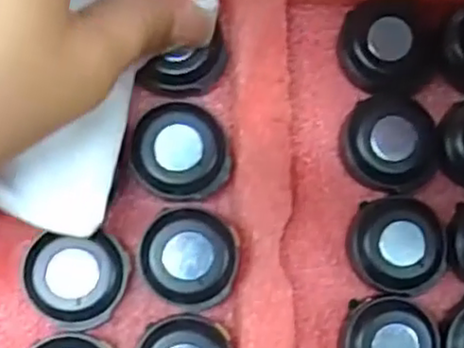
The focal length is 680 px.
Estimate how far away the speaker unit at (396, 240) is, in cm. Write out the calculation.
Edge pixels: (346, 244), (445, 244)
Real size ≈ 3.0 cm
Size in pixels = 445 − 346 = 99 px
Depth = focal length × real size ÷ size in pixels = 680 × 3.0 ÷ 99 = 20.6 cm
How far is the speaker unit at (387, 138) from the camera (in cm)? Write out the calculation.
Edge pixels: (339, 143), (436, 143)
Real size ≈ 3.0 cm
Size in pixels = 436 − 339 = 97 px
Depth = focal length × real size ÷ size in pixels = 680 × 3.0 ÷ 97 = 21.0 cm
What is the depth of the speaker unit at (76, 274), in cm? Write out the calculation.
Edge pixels: (22, 269), (131, 269)
Real size ≈ 3.2 cm
Size in pixels = 131 − 22 = 109 px
Depth = focal length × real size ÷ size in pixels = 680 × 3.2 ÷ 109 = 20.0 cm
